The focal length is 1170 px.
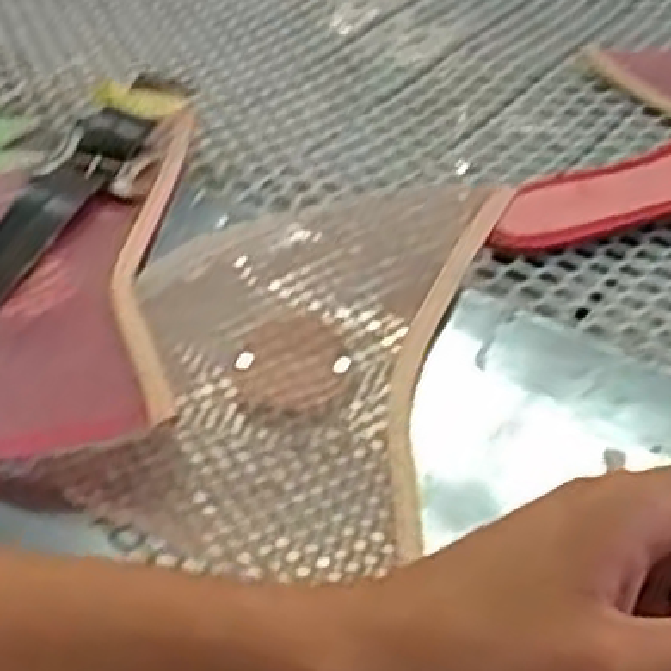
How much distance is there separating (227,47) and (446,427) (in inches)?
15.69

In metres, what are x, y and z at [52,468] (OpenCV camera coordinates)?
(-0.105, 0.049, 0.449)

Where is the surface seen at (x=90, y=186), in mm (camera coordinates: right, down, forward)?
(-119, -73, 584)

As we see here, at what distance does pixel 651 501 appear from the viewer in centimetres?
32.1

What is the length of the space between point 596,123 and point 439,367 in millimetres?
248

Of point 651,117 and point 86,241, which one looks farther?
point 651,117

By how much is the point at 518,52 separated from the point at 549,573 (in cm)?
47.4

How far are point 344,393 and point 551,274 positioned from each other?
0.132 metres

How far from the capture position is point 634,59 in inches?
26.57

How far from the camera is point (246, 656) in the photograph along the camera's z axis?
0.317 meters

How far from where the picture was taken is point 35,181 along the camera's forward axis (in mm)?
593

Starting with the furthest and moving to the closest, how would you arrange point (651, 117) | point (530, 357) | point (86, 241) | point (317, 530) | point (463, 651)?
1. point (651, 117)
2. point (86, 241)
3. point (530, 357)
4. point (317, 530)
5. point (463, 651)

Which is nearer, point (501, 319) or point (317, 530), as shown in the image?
point (317, 530)

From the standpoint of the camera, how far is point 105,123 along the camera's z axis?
616 millimetres

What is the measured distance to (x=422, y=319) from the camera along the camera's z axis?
482mm

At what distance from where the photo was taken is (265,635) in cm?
31.8

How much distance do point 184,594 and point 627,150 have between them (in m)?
0.390

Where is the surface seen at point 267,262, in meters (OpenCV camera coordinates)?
(-0.030, -0.033, 0.527)

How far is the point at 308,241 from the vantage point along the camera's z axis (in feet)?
1.755

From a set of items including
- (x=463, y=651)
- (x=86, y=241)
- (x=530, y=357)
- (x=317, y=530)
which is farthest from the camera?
(x=86, y=241)

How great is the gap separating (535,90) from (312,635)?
1.448ft

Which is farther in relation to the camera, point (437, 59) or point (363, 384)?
point (437, 59)

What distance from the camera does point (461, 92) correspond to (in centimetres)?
69.4
